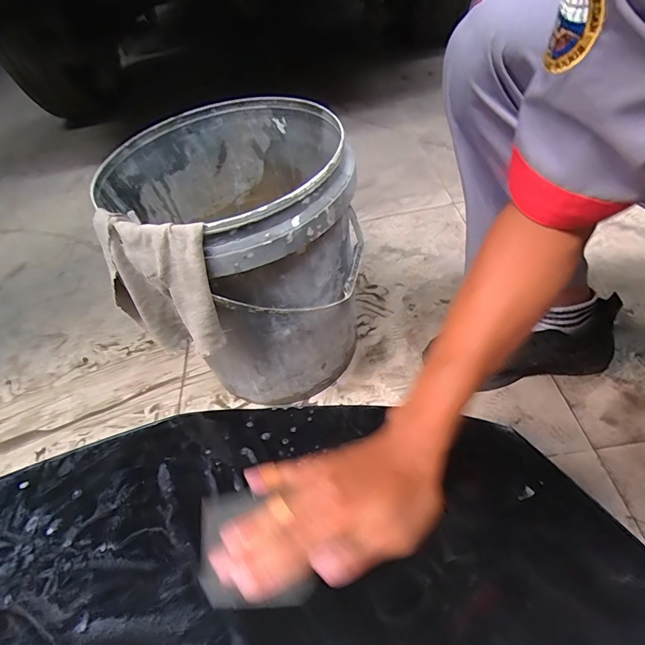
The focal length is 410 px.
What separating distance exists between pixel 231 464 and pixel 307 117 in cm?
46.4

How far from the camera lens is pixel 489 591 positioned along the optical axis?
0.937 ft

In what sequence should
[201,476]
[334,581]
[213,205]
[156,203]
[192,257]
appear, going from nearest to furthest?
[334,581], [201,476], [192,257], [156,203], [213,205]

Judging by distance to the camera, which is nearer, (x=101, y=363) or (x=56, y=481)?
(x=56, y=481)

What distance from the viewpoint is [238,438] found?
1.293 ft

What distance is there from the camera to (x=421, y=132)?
1201mm

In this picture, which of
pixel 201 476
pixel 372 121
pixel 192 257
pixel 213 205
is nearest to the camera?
pixel 201 476

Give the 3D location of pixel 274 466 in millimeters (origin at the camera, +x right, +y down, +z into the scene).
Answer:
(-40, 119, 339)

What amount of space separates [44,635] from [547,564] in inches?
13.96

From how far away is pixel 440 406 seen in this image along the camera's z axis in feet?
1.047

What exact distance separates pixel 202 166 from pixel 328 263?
11.40 inches

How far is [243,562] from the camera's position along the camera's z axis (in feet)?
0.957

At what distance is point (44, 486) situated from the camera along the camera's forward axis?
374mm

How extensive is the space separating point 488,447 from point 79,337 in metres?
0.811

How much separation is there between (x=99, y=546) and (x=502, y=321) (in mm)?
363

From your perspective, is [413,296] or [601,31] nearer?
[601,31]

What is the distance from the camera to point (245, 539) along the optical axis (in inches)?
11.91

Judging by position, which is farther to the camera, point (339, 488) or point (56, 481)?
point (56, 481)

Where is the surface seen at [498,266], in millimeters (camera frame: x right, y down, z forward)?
(146, -47, 340)

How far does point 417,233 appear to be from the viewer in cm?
92.5

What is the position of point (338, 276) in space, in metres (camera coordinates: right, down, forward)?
(0.021, -0.062, 0.545)

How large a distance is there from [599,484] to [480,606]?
355 mm

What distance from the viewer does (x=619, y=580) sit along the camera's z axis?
0.288 m
